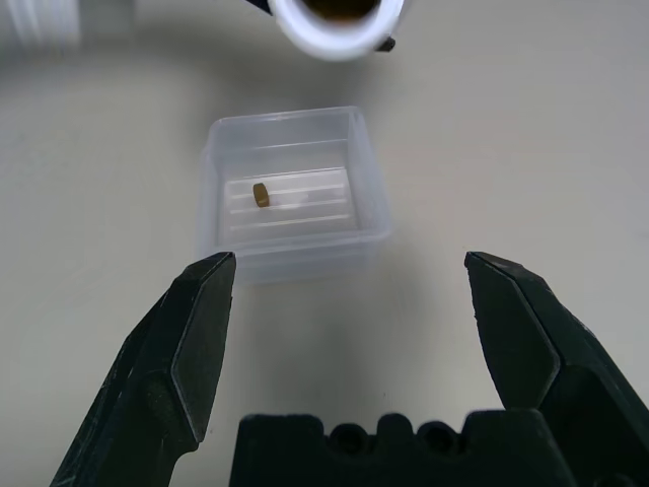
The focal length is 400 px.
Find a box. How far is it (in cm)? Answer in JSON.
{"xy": [322, 225], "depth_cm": 25.4}
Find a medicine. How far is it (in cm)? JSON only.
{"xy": [260, 192], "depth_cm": 26.0}
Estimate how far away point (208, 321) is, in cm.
9.7
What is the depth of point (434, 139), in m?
0.292
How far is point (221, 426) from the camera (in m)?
0.194
